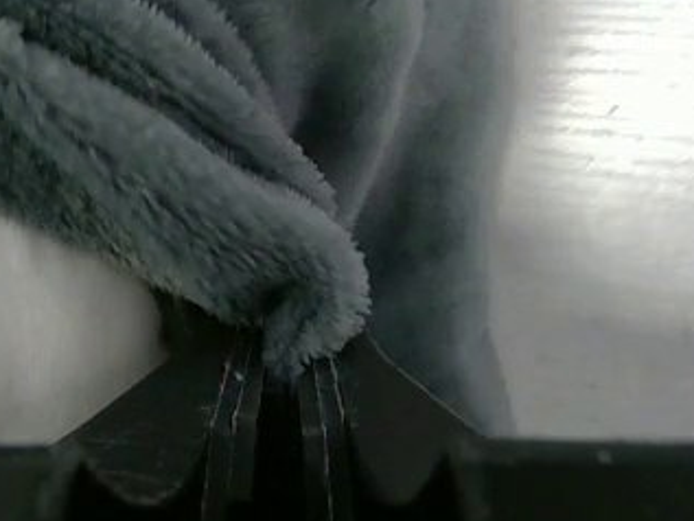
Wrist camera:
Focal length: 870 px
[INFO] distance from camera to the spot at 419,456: 7.6 centimetres
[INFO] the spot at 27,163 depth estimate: 12.6 centimetres
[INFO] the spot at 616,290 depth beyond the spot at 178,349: 6.9 centimetres
